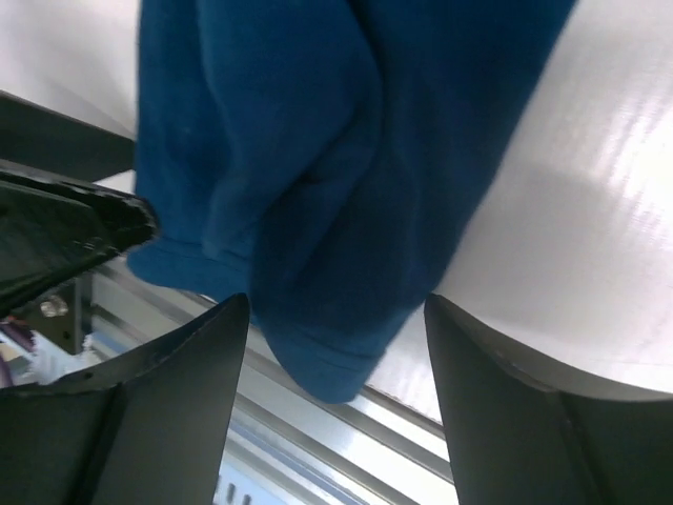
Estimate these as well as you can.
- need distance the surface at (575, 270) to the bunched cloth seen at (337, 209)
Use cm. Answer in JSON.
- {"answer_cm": 8.0}
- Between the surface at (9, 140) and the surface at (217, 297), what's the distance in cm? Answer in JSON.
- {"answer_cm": 10.9}
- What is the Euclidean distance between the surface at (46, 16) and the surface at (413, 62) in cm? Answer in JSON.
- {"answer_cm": 19.0}
